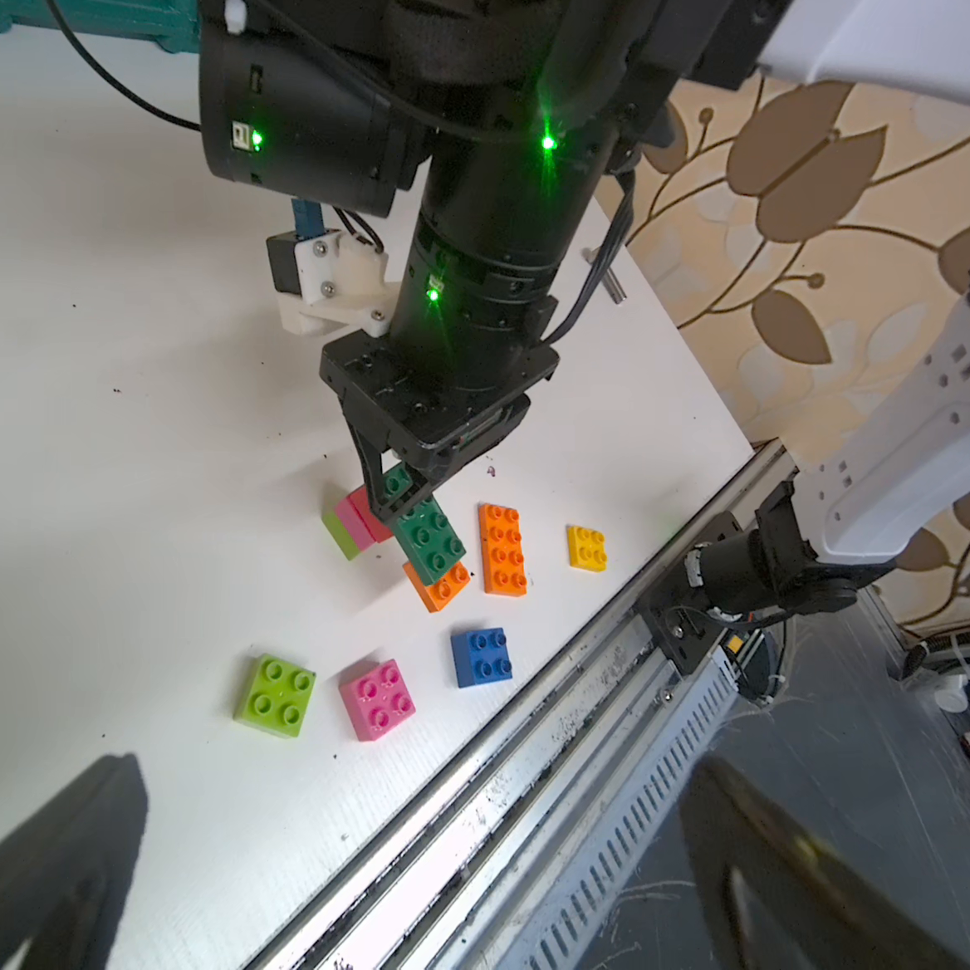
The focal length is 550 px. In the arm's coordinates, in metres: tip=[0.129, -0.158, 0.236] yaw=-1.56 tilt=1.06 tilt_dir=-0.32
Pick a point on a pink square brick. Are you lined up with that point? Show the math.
Pink square brick: at (374, 694)
Where the gripper would land if it went straight down: (174, 791)
Error right in the image ~ 0.094 m
Error up in the image ~ 0.045 m
Image right, in the arm's axes = (cos(yaw), sin(yaw)) = (cos(-1.56), sin(-1.56)) = (0.011, -1.000)
Image up, in the arm's axes = (-sin(yaw), cos(yaw)) = (1.000, 0.011)
Move = error right * image right + error up * image up = 0.094 * (0.011, -1.000) + 0.045 * (1.000, 0.011) = (0.046, -0.094) m
Goal = tip + move = (0.129, -0.158) + (0.046, -0.094) = (0.175, -0.252) m
Length of the move = sqrt(0.046**2 + (-0.094)**2) = 0.105 m
Lined up (within 0.02 m)? 0.105 >= 0.02, so no
